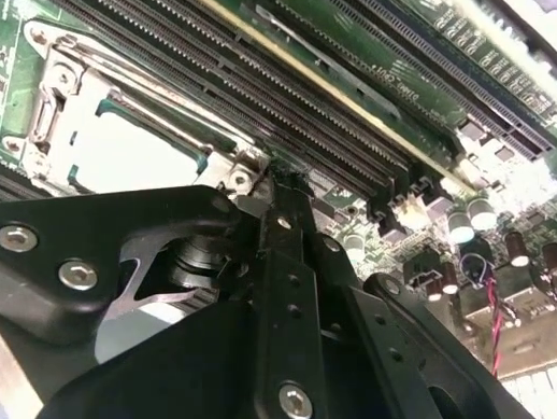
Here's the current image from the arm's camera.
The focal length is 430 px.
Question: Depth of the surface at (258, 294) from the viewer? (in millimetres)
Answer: ~85 millimetres

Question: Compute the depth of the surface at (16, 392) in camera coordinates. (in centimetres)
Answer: ~6.2 centimetres

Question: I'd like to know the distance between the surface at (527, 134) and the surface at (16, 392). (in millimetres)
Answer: ~139 millimetres

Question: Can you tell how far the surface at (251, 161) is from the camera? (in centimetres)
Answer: ~15.6 centimetres

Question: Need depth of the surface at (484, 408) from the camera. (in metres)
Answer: ~0.087 metres

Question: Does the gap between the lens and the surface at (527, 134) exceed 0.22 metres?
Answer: no

